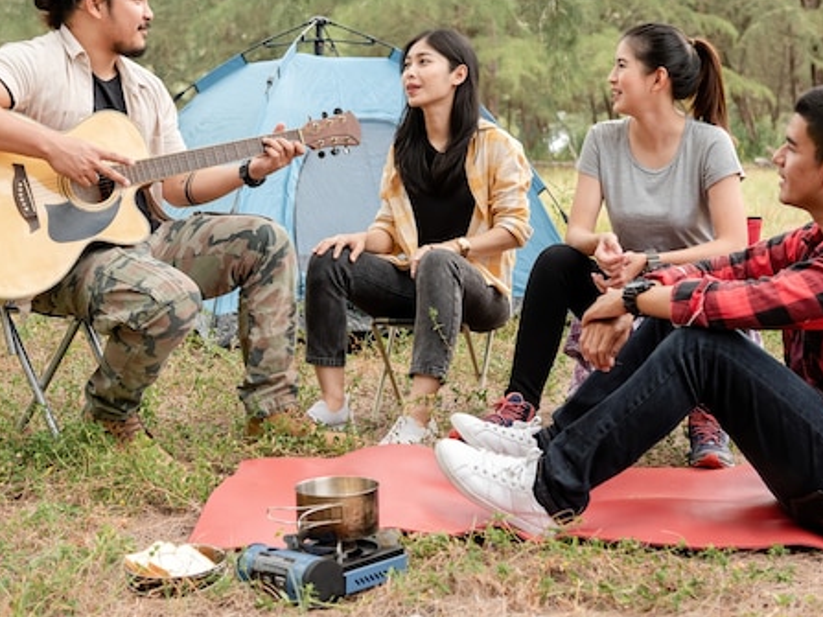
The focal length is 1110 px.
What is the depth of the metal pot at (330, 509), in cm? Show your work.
Endpoints: (267, 509), (379, 509)
Real size ≈ 24.0 cm
Size in the image = 379 − 267 = 112 px
Depth = focal length × real size ÷ size in the image = 1110 × 24.0 ÷ 112 = 237.9 cm
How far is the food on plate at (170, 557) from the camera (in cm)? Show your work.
Endpoints: (123, 563), (218, 563)
Real size ≈ 20.2 cm
Size in the image = 218 − 123 = 95 px
Depth = focal length × real size ÷ size in the image = 1110 × 20.2 ÷ 95 = 236.0 cm
